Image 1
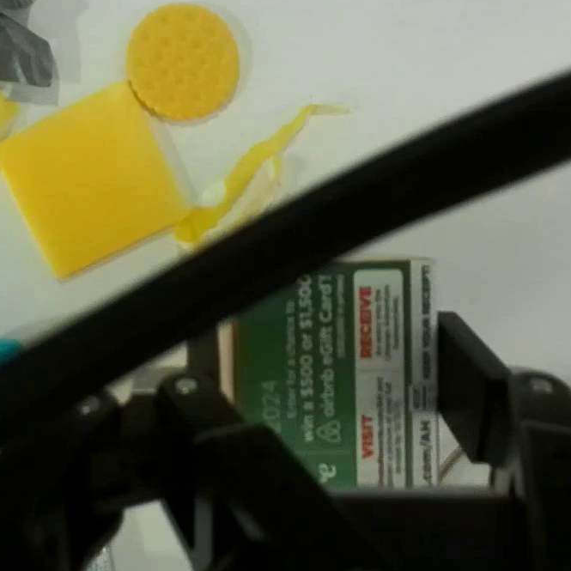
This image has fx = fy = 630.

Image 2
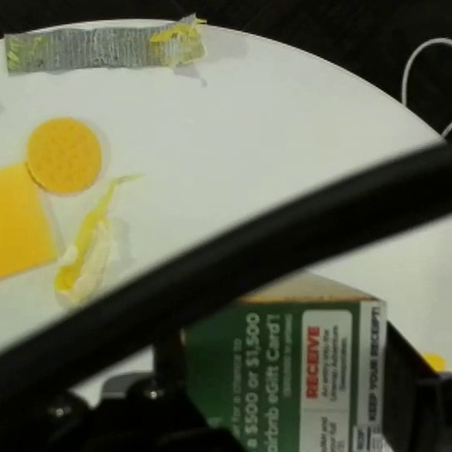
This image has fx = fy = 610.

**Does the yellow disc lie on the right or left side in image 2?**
left

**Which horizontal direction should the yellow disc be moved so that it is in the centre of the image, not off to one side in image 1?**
right

